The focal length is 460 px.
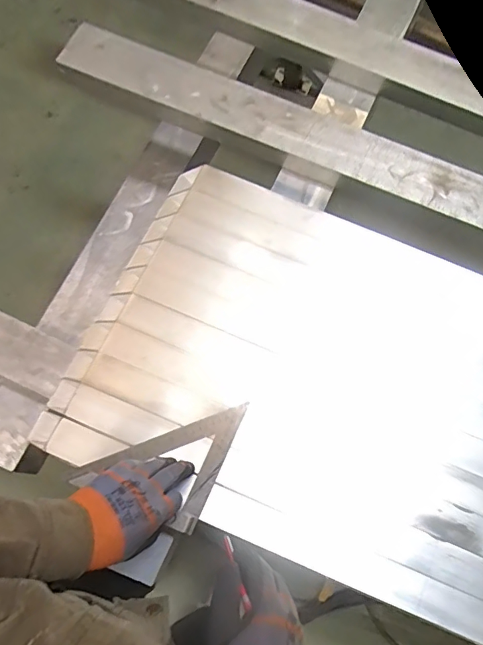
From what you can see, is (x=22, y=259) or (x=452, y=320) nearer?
(x=452, y=320)

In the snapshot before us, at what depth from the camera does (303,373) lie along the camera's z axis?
689 mm

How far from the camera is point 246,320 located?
28.22 inches

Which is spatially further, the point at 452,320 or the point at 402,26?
the point at 402,26

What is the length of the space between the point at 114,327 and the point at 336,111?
56.6 cm

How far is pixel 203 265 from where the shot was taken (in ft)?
2.401

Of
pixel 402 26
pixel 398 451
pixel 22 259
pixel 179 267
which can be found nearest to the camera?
pixel 398 451

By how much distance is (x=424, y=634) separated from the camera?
114.9cm

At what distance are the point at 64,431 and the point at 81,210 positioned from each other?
120.9 cm

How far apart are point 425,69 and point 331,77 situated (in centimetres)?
16.6

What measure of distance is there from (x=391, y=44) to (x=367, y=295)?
487 millimetres

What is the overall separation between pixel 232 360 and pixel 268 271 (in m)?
0.159

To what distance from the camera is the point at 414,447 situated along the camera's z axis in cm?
63.7

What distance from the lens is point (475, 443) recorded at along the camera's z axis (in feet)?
2.026

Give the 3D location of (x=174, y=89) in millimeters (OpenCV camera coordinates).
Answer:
(-109, -384, 841)

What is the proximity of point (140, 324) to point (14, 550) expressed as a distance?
0.350m

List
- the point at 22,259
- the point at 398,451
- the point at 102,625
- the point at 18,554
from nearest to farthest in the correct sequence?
the point at 102,625, the point at 18,554, the point at 398,451, the point at 22,259

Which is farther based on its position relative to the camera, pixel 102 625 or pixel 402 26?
pixel 402 26

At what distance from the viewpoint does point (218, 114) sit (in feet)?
2.687

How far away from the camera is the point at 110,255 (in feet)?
3.076

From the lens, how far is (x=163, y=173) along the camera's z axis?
3.333ft

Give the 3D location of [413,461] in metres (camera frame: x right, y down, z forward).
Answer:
(0.251, 0.203, 0.629)

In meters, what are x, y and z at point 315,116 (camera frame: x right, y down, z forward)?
(0.130, -0.346, 0.833)
